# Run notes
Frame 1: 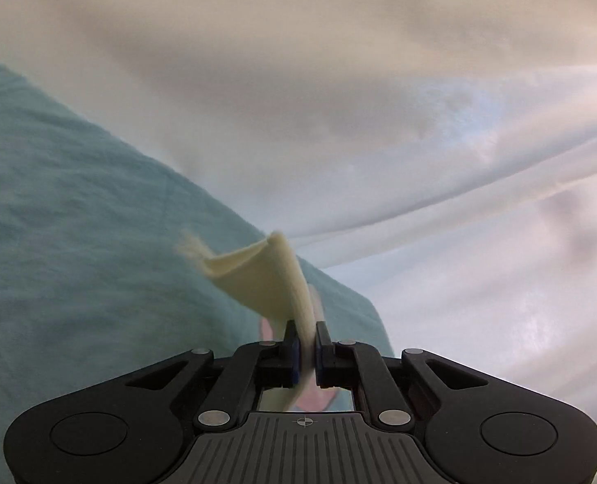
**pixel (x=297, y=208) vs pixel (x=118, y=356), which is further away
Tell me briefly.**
I'd go with pixel (x=297, y=208).

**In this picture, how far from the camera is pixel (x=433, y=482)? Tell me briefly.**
It's about 3.8 centimeters away.

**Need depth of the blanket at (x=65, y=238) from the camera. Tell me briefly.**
About 13.2 centimeters.

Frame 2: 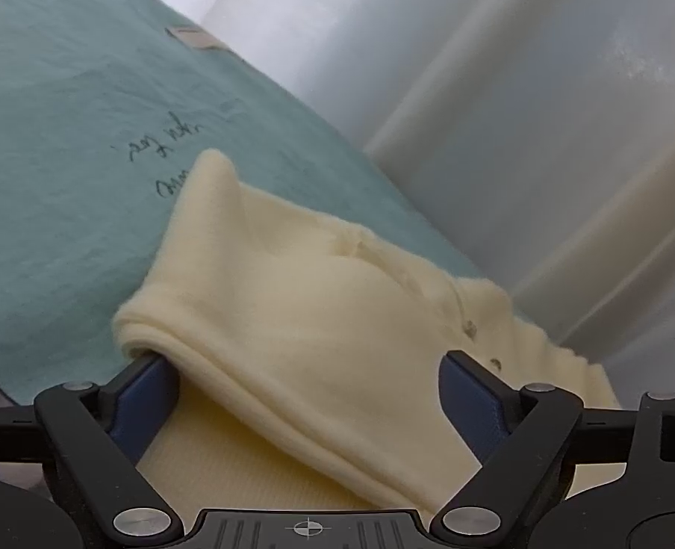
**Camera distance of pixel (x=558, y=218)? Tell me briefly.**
Estimated at 44.7 centimeters.

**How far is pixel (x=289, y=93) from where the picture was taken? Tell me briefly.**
The camera is 44.6 centimeters from pixel (x=289, y=93).

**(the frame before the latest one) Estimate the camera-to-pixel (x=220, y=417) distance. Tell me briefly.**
Maybe 5.9 centimeters.

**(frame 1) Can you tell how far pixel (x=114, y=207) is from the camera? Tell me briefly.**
Approximately 17.3 centimeters.

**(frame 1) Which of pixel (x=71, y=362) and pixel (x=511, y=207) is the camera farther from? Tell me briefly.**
Pixel (x=511, y=207) sits farther back.

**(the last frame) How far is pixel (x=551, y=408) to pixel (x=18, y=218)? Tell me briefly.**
Just about 16.1 centimeters.

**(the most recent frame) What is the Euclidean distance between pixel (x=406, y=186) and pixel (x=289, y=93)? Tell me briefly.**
I'd say 12.6 centimeters.

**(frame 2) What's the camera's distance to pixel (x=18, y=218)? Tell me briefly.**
Close to 16.1 centimeters.

